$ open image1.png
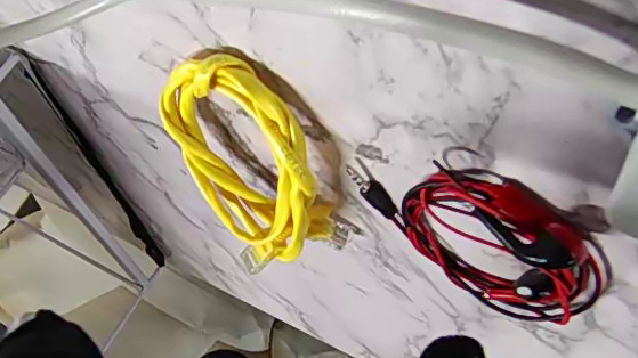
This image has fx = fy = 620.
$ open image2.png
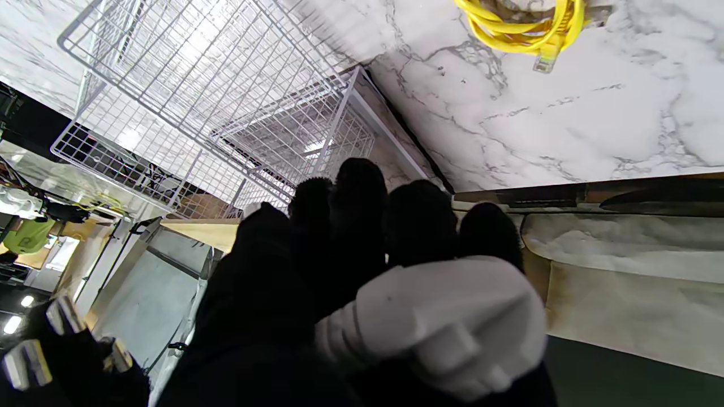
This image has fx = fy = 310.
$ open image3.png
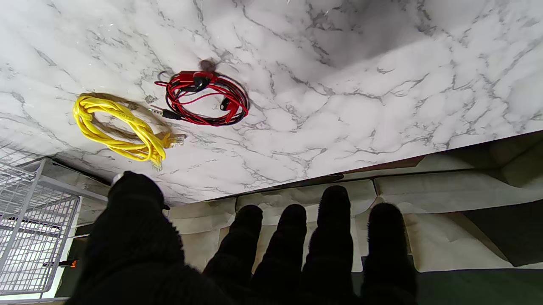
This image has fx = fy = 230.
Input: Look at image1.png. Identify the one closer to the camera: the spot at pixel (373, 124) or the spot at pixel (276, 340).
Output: the spot at pixel (373, 124)
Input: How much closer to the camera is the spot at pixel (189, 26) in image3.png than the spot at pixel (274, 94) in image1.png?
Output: 5.8cm
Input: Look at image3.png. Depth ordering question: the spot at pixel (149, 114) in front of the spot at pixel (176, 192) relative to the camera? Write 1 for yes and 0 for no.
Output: 1
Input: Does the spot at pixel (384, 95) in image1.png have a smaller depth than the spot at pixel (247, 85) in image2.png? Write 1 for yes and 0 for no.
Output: 1
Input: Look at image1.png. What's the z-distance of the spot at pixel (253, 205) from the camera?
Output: roughly 28.7cm
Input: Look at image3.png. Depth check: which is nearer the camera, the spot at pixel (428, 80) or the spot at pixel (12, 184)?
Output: the spot at pixel (428, 80)
